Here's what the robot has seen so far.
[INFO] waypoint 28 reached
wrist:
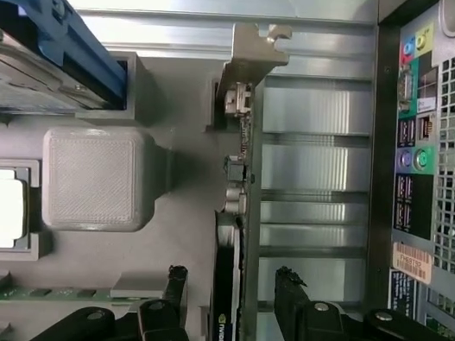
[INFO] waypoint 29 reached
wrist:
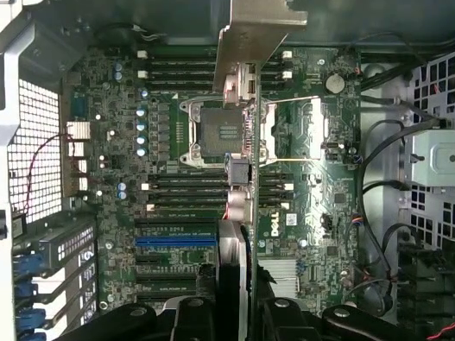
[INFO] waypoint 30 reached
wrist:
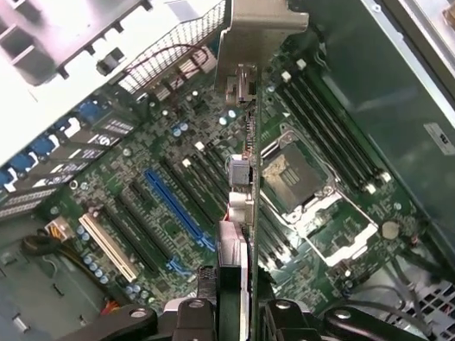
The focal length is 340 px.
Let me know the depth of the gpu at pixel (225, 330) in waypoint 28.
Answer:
15.8 cm
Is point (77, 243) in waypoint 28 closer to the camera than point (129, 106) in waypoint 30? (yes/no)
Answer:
Yes
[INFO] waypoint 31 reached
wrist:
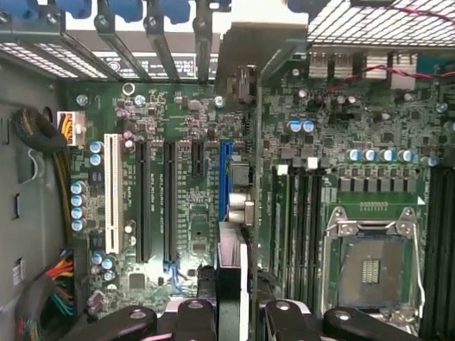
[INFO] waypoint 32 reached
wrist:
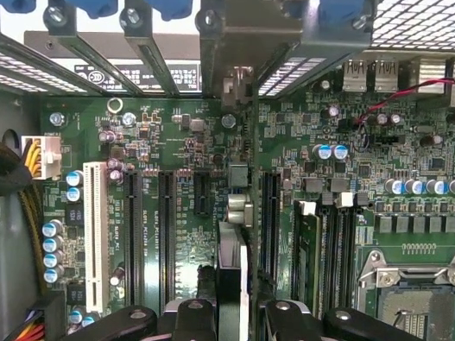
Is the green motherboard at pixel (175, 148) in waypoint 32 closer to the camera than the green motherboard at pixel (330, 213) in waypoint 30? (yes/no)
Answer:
Yes
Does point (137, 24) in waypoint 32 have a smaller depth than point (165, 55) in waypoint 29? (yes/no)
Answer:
Yes
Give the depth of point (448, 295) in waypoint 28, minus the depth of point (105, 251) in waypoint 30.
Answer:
-17.5 cm
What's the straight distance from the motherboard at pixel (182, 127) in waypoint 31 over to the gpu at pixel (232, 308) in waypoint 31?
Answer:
15.5 cm
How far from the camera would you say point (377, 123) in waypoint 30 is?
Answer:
33.2 cm
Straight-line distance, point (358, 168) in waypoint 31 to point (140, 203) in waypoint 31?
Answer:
16.6 cm
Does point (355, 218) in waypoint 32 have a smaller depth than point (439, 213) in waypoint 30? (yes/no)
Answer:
Yes
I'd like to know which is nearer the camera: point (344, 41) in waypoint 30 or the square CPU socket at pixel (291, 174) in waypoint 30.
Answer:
Point (344, 41) in waypoint 30
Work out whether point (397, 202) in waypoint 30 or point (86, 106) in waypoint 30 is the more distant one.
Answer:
Point (397, 202) in waypoint 30
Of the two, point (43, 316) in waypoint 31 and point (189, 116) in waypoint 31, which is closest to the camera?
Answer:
Point (43, 316) in waypoint 31
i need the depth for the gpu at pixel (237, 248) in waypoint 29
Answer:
12.9 cm
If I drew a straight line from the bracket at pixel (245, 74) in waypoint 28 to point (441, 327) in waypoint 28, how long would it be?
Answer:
20.2 cm
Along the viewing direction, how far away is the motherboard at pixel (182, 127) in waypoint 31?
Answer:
25.2 cm
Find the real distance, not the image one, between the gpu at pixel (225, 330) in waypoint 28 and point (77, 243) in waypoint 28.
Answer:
12.4 cm
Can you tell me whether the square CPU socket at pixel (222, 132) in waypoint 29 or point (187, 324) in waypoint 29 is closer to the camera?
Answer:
Point (187, 324) in waypoint 29
